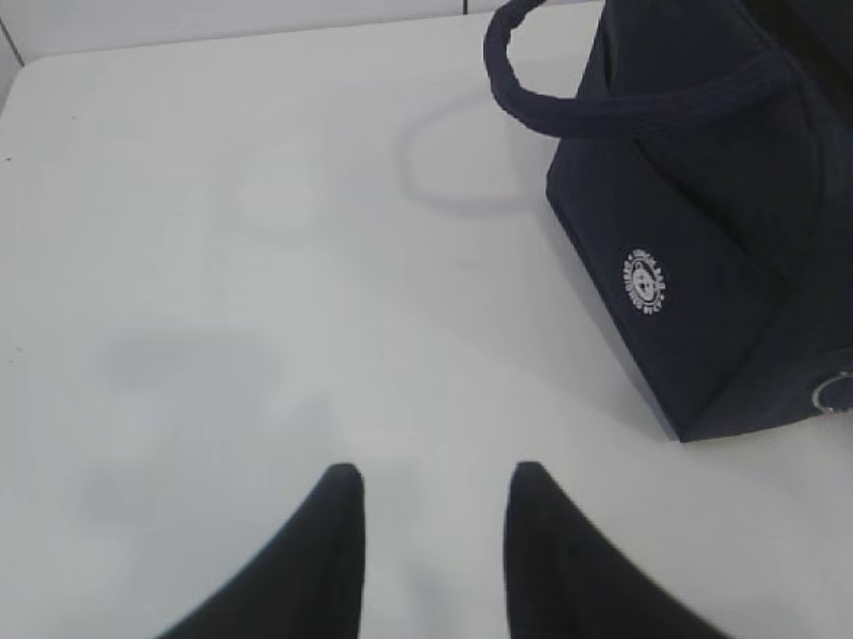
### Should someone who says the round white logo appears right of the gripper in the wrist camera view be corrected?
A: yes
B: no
B

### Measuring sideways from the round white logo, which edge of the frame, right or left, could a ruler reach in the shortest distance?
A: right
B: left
A

